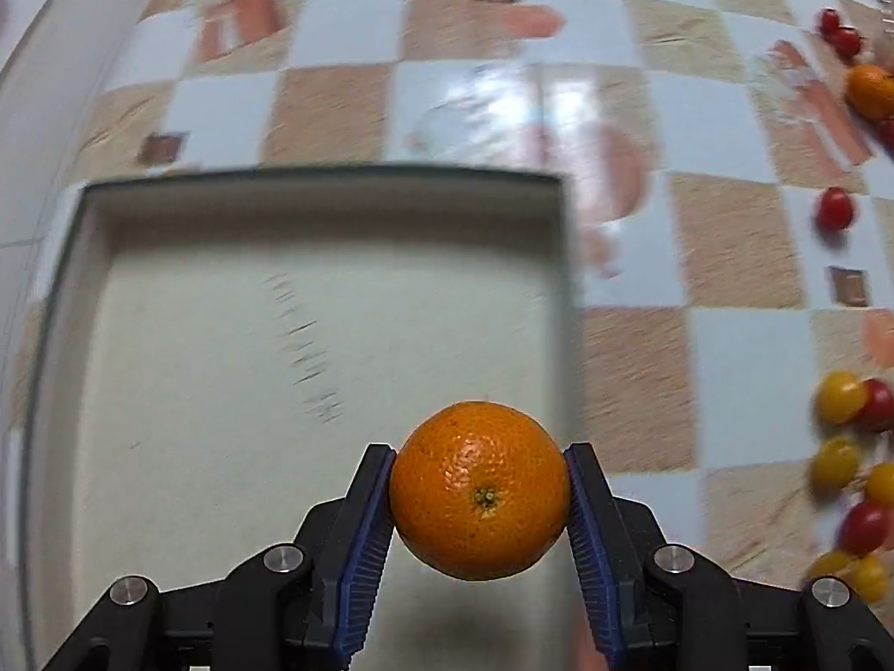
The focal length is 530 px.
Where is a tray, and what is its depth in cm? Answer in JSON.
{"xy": [239, 329], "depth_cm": 19.7}
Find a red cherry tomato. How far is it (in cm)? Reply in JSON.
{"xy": [863, 531], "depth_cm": 16.3}
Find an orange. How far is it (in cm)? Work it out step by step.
Location: (477, 480)
Edge pixels: (389, 490), (569, 490)
Apparent size = 569 - 389 = 180 px
Physical size: about 3.5 cm
Distance = focal length * physical size / apparent size = 530 * 3.5 / 180 = 10.3 cm
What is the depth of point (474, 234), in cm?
21.2
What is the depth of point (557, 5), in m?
0.262
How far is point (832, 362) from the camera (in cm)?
20.1
